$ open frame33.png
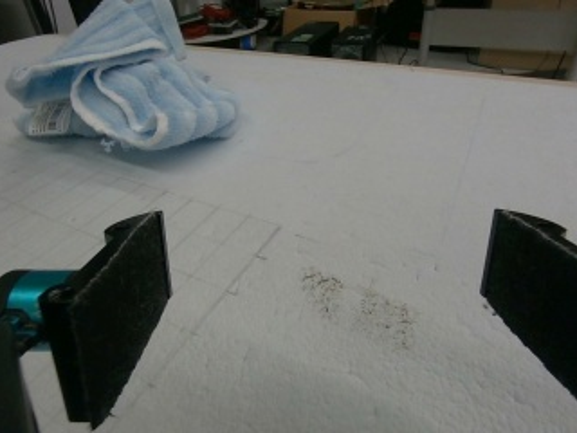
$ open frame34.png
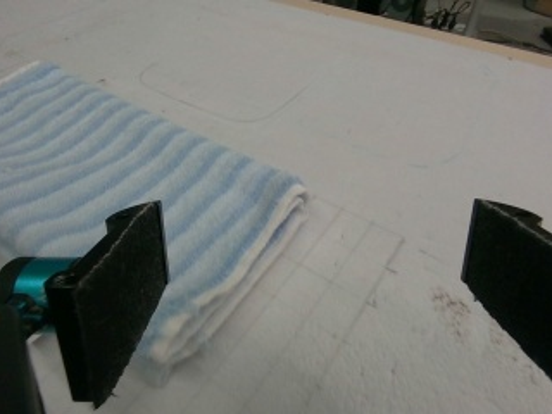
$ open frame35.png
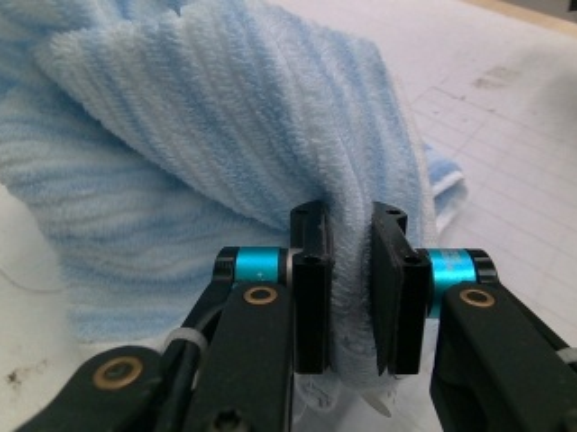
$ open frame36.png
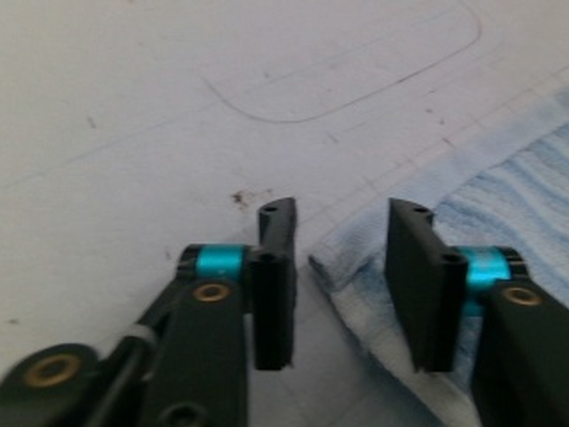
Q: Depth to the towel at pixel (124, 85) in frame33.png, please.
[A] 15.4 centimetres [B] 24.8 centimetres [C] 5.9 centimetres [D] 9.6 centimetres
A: [B] 24.8 centimetres
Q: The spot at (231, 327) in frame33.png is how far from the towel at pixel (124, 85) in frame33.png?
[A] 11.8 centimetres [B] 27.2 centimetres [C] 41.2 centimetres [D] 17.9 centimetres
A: [D] 17.9 centimetres
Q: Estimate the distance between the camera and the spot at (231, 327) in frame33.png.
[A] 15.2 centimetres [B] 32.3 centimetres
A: [A] 15.2 centimetres
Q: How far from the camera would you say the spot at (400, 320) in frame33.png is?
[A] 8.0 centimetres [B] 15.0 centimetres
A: [B] 15.0 centimetres
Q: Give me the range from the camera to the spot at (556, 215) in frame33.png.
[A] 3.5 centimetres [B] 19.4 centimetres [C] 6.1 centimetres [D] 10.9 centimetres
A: [B] 19.4 centimetres
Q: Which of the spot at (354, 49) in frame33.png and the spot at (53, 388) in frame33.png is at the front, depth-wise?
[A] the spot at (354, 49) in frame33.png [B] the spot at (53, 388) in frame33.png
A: [B] the spot at (53, 388) in frame33.png
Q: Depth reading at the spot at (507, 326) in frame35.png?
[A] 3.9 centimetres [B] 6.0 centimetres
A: [B] 6.0 centimetres
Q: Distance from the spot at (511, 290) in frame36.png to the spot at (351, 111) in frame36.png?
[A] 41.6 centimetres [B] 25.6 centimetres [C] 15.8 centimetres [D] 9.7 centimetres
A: [D] 9.7 centimetres
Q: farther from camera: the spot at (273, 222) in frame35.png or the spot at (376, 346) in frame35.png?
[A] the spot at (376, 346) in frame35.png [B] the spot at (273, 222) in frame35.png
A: [B] the spot at (273, 222) in frame35.png
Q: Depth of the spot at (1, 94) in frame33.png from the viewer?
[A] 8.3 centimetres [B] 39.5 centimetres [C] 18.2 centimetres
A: [B] 39.5 centimetres
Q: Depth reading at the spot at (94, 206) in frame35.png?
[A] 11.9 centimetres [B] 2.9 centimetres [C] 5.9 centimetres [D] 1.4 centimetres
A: [A] 11.9 centimetres
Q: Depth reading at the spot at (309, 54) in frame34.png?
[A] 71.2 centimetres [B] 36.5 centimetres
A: [B] 36.5 centimetres
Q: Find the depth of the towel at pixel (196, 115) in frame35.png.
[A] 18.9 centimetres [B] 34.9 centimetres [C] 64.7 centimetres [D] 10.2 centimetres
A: [D] 10.2 centimetres
